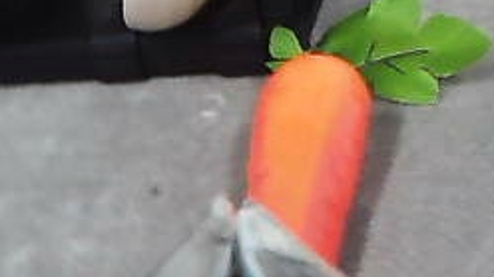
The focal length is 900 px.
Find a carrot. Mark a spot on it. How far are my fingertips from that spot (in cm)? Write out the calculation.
Where the fingertips would meet: pixel (236, 230), depth ≈ 13.4 cm
Carrot: pixel (311, 146), depth ≈ 30.0 cm
Ahead = object depth - fingertip depth = 30.0 - 13.4 = 16.6 cm
Right of the fingertips ≈ 2.5 cm
Down from the fingertips ≈ 0.4 cm
Distance = √(ahead² + right² + down²) = √(16.6² + 2.5² + 0.4²) = 16.8 cm
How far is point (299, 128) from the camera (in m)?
0.305
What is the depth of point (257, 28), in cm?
39.3
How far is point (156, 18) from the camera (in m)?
0.375
